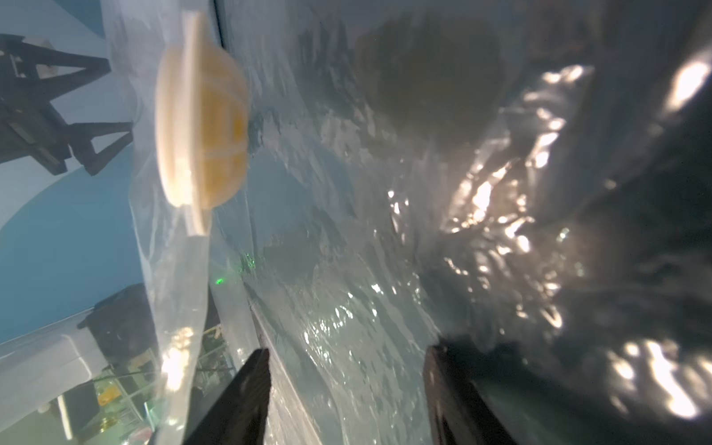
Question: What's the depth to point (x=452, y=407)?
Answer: ~2.9 in

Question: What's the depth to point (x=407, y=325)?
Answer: ~4.2 in

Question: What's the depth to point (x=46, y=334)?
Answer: ~11.9 in

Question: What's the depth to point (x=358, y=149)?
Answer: ~3.9 in

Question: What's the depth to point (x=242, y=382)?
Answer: ~3.3 in

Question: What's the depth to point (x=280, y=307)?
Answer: ~9.2 in

